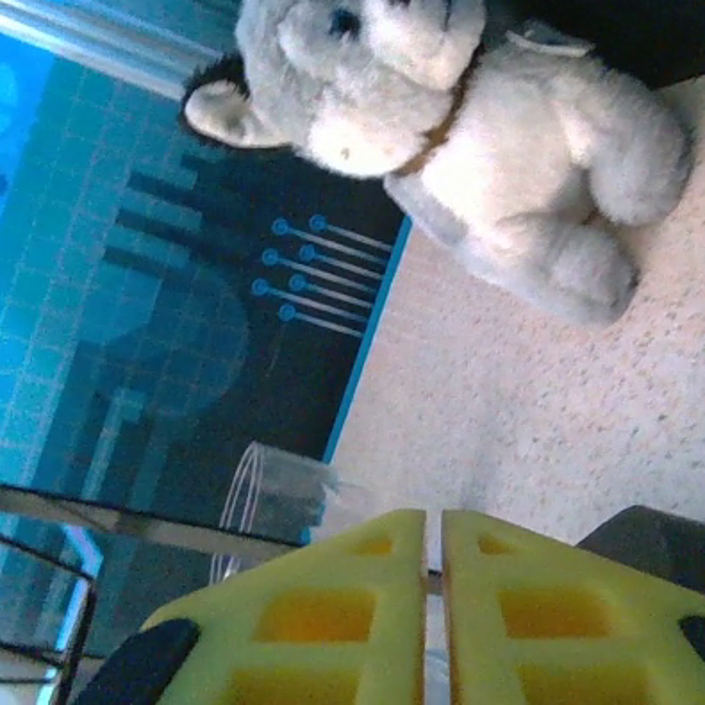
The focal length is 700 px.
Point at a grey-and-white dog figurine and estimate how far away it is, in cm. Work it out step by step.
Location: (441, 97)
Opposite edges: (243, 3), (660, 221)
Span in pixels = √((660 − 243)² + (221 − 3)²) = 471 px
Actual span ≈ 21.9 cm
Depth = focal length × actual span ÷ span in pixels = 700 × 21.9 ÷ 471 = 32.5 cm
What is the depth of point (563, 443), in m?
0.361
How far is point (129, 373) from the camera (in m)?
0.774
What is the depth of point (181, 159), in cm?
77.0
